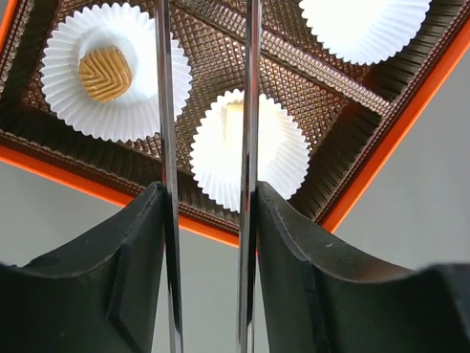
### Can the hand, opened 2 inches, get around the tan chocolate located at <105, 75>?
yep

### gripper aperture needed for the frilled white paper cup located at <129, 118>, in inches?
2.3

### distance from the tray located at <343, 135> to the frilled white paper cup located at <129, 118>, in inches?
5.2

